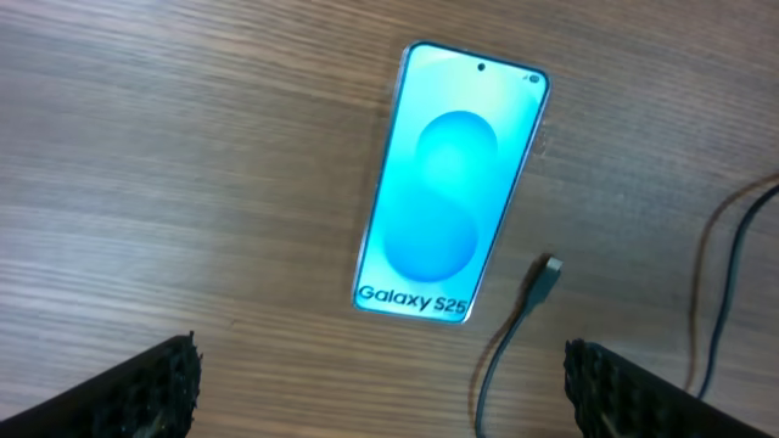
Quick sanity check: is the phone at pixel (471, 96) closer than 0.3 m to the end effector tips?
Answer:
Yes.
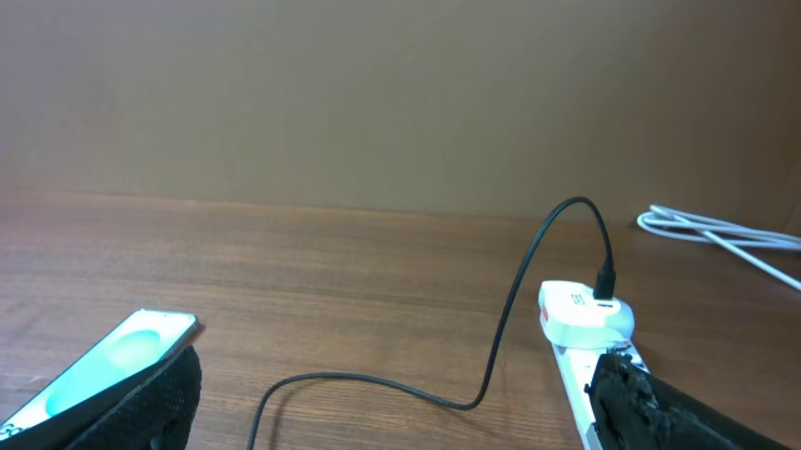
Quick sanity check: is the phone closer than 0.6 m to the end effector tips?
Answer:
Yes.
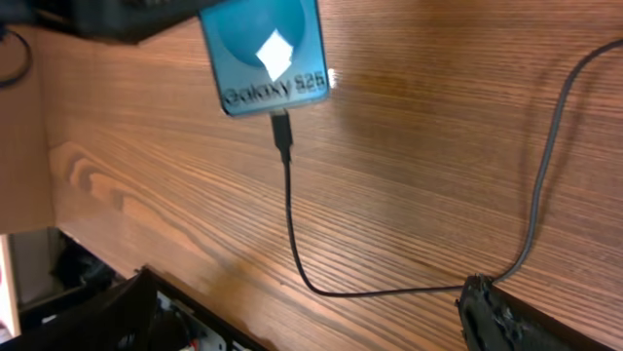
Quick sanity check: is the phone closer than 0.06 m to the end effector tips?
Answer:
No.
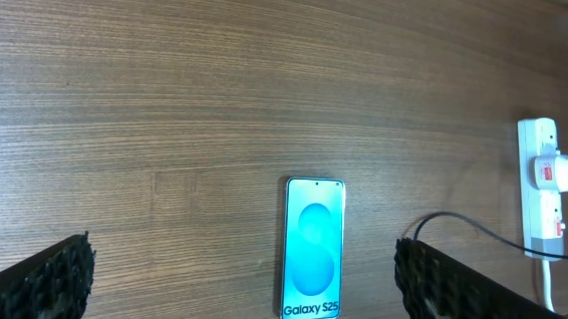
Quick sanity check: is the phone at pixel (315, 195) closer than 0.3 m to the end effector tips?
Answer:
Yes.
